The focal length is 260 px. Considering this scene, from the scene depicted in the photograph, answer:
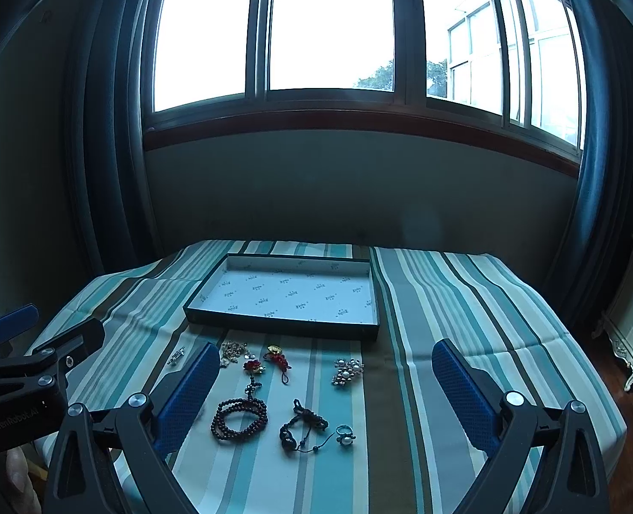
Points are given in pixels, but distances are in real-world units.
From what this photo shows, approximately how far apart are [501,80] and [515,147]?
0.330 meters

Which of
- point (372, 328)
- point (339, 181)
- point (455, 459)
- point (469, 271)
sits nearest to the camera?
point (455, 459)

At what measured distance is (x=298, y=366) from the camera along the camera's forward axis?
348 millimetres

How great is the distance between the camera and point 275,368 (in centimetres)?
34.4

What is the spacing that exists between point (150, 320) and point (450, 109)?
1.210 metres

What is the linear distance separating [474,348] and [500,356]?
52 millimetres

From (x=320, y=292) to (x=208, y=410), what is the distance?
12.11 inches

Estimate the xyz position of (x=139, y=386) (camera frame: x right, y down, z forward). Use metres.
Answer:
(-0.266, 0.187, 0.287)

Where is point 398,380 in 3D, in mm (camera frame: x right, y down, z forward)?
(113, 169, 318)

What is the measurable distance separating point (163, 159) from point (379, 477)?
1161mm

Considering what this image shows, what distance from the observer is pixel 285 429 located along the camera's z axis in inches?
9.91

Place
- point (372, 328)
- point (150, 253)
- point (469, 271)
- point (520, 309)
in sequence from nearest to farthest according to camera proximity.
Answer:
point (372, 328)
point (520, 309)
point (469, 271)
point (150, 253)

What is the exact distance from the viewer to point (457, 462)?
7.68 inches

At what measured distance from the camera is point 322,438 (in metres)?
0.248

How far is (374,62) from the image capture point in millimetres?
809

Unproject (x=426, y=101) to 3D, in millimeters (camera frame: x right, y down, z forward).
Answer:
(430, -632, 849)

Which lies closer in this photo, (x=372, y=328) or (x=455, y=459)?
(x=455, y=459)

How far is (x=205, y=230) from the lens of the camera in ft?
3.337

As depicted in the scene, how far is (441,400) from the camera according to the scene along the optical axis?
27.9cm

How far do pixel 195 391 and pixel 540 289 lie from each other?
5.078 ft

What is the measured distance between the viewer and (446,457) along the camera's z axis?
0.205 m

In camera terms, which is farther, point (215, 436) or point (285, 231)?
point (285, 231)
